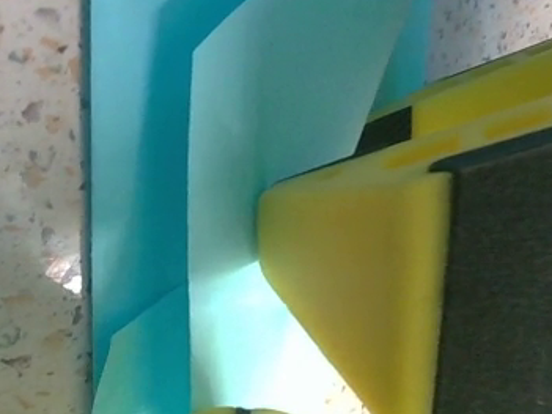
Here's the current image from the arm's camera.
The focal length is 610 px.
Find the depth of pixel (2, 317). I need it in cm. 8.0
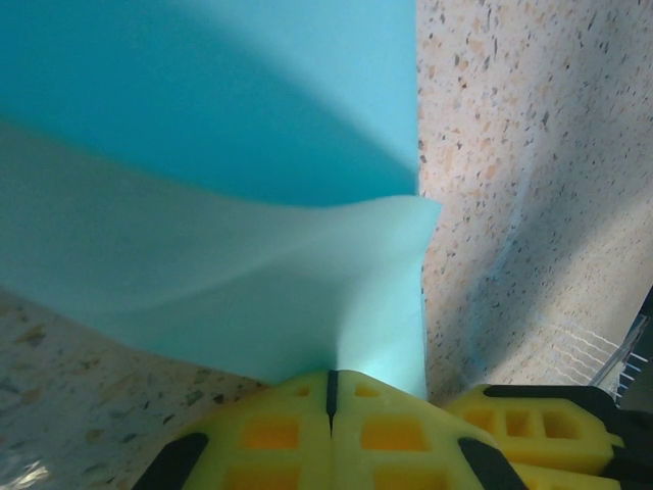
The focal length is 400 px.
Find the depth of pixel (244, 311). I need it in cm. 6.9
